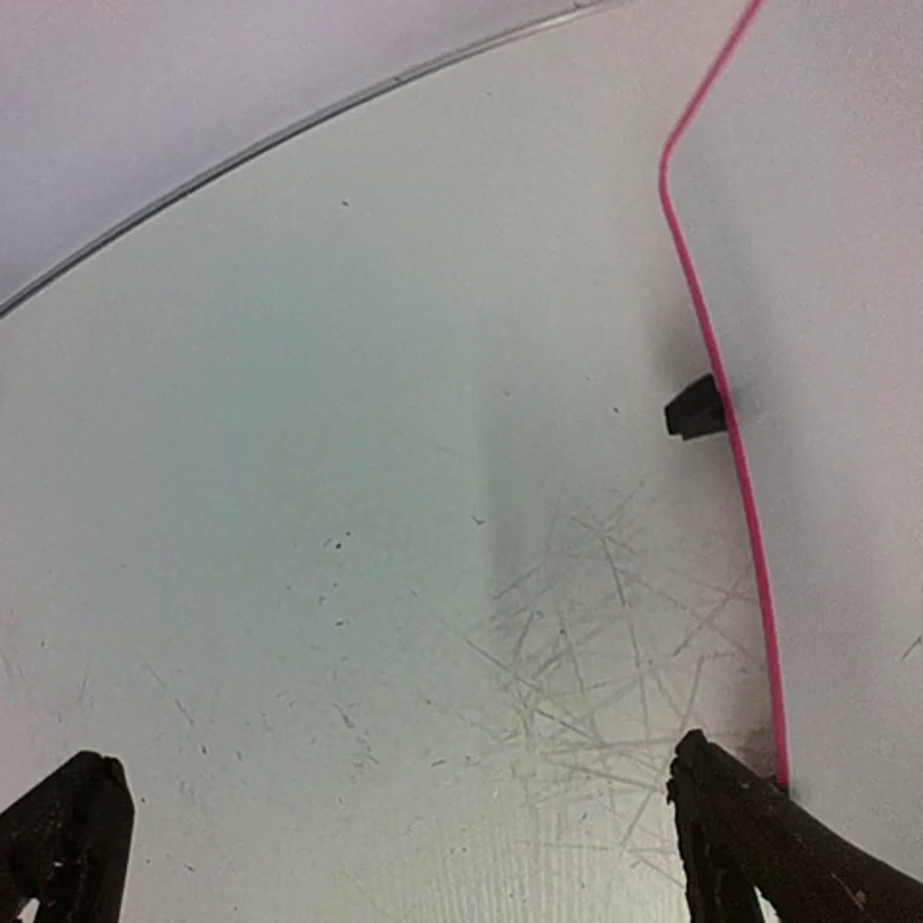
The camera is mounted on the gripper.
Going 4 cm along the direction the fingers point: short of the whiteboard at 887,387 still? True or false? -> true
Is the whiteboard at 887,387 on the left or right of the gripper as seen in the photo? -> right
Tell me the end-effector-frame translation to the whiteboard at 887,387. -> right: 14.8 cm / up: 3.6 cm / forward: 9.4 cm
